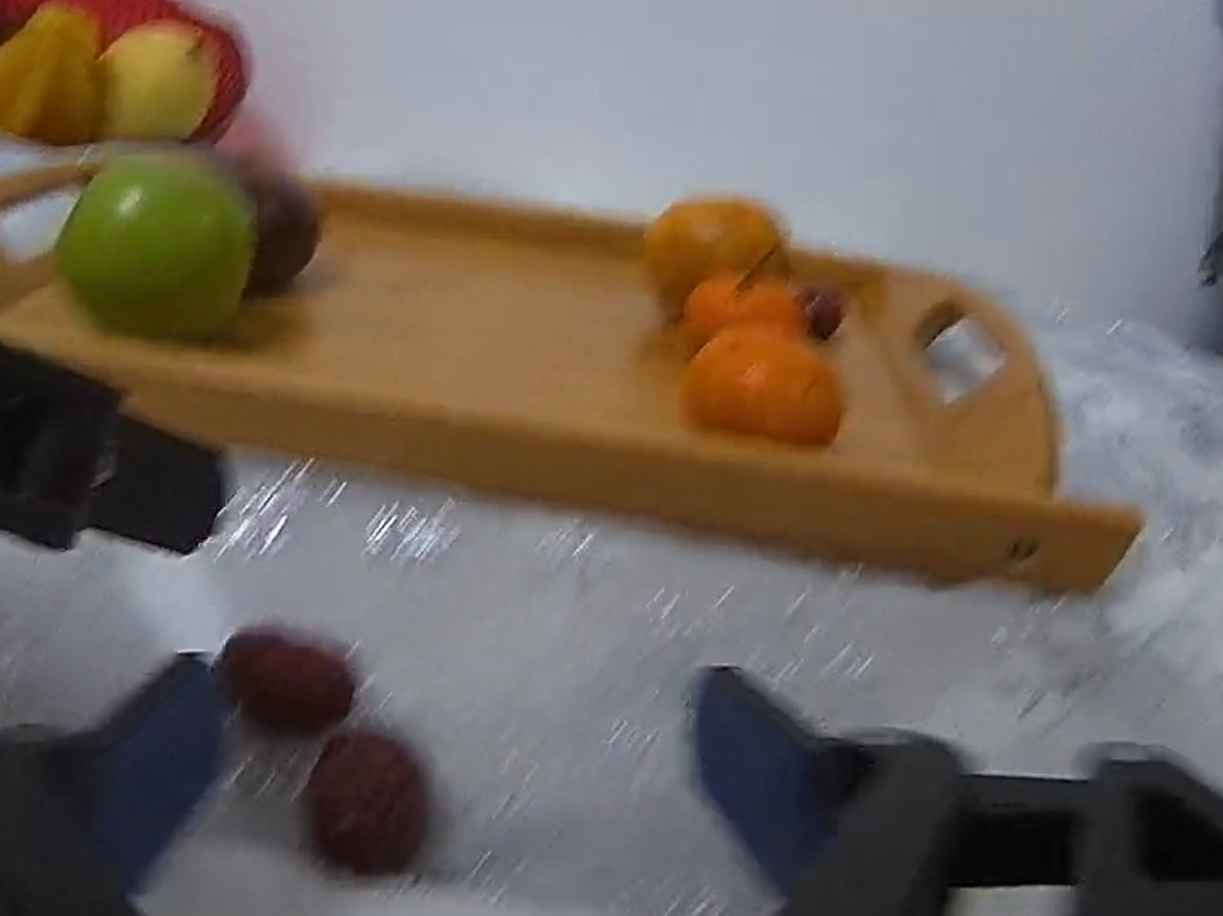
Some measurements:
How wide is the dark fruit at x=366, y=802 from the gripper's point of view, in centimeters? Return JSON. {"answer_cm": 2.0}
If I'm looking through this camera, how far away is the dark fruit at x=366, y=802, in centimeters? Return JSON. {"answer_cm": 16.3}
